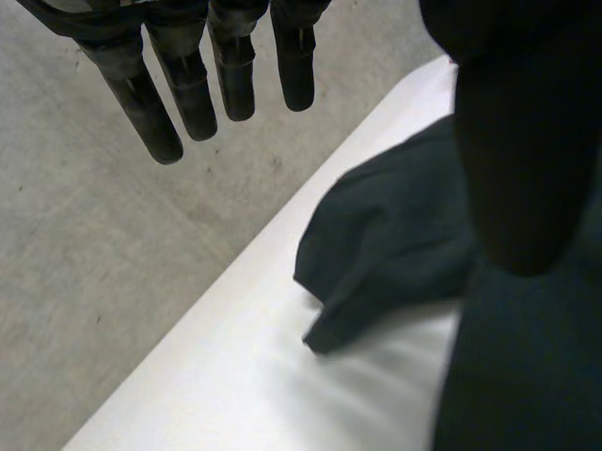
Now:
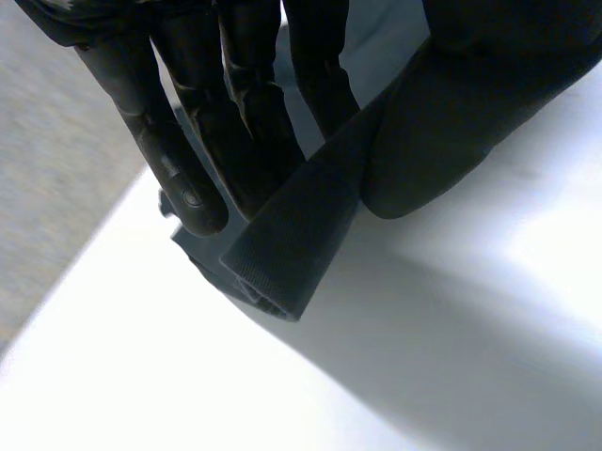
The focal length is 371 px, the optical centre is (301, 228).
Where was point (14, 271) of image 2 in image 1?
[21, 426]
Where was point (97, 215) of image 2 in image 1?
[129, 360]
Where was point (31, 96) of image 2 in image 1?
[91, 232]
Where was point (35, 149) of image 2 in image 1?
[81, 285]
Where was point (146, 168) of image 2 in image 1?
[191, 308]
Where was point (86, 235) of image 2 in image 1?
[112, 383]
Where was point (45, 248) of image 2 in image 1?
[64, 397]
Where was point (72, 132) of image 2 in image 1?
[123, 267]
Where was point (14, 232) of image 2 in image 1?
[35, 377]
